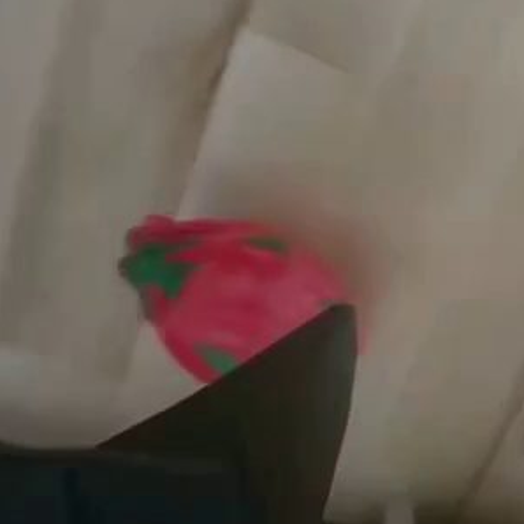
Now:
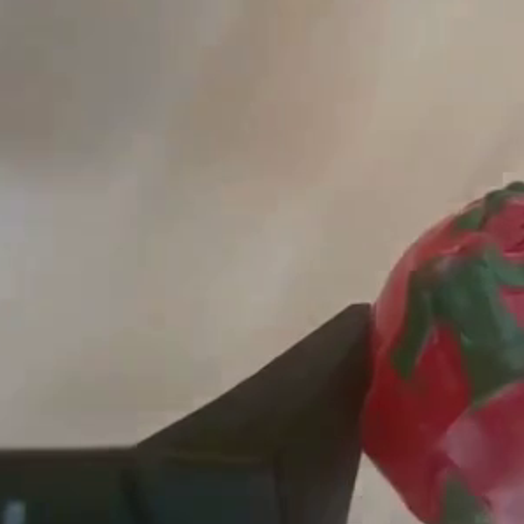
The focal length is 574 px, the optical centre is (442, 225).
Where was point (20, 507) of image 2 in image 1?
on the gripper
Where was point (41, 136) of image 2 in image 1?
[332, 35]
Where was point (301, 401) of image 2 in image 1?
on the gripper
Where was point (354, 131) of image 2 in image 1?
out of view
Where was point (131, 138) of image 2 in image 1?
[392, 33]
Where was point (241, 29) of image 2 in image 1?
out of view
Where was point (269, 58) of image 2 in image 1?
out of view
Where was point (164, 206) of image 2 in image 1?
[416, 93]
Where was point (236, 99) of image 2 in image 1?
out of view
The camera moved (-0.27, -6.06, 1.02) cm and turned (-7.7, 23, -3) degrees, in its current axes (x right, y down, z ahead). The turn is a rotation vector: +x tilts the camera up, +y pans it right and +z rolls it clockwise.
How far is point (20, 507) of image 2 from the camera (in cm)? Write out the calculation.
Match in image 1: it moves with the camera, so can't triangulate
Depth by eye ≈ 3.5 cm
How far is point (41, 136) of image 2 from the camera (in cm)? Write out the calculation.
Match in image 1: (332, 35)
Lens distortion: too large to triangulate
Depth by eye ≈ 12.4 cm
